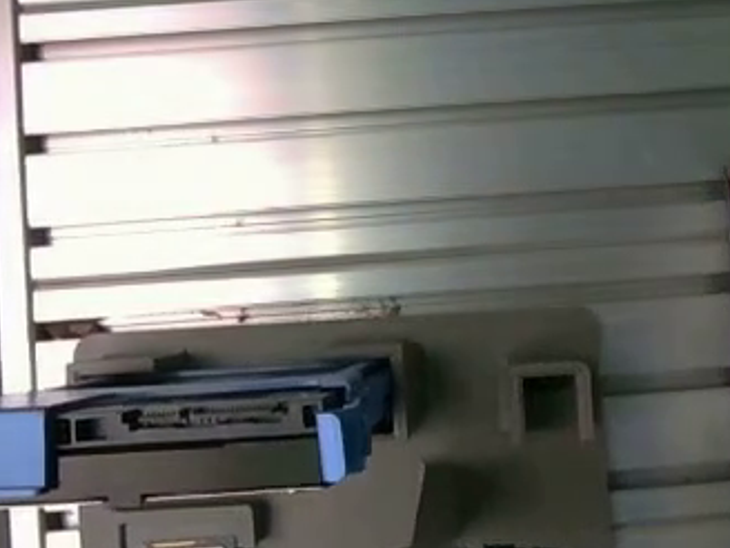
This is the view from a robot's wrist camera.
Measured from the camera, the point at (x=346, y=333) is 37.4 centimeters away.
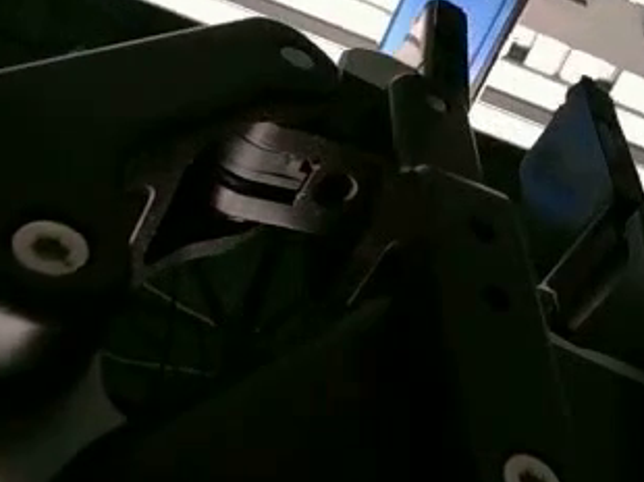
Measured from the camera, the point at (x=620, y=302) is 11.1 centimeters away.
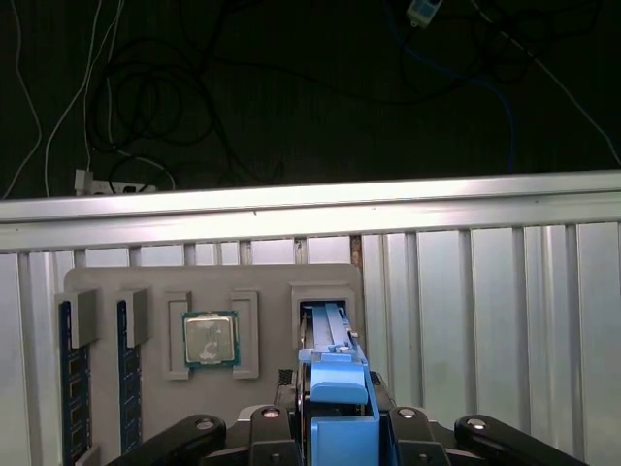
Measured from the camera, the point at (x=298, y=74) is 109.6 centimeters away.
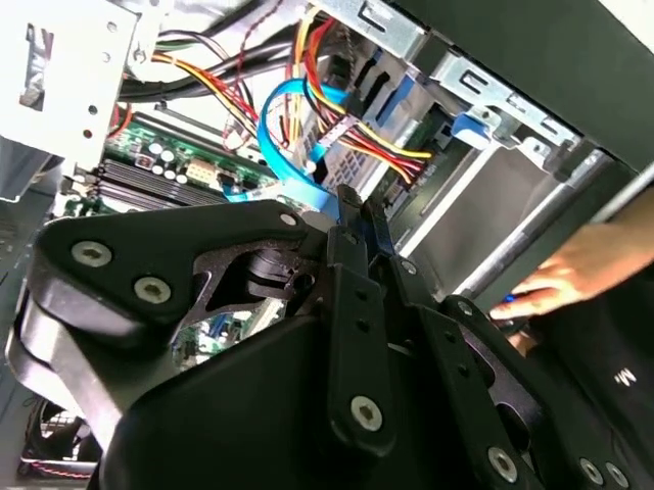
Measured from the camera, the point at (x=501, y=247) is 21.7 centimeters away.
